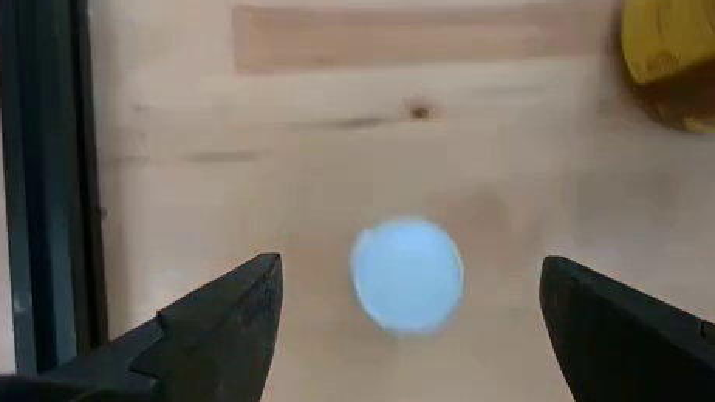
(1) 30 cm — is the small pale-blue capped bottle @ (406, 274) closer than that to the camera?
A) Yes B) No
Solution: A
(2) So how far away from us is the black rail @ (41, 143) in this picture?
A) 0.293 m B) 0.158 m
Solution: B
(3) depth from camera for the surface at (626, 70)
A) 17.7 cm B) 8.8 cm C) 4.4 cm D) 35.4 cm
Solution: A
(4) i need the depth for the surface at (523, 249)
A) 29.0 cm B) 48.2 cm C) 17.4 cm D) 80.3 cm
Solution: C
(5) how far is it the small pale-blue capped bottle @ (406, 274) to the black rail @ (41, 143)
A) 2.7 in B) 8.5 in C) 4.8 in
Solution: C
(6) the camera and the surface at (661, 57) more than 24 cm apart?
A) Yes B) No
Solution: B
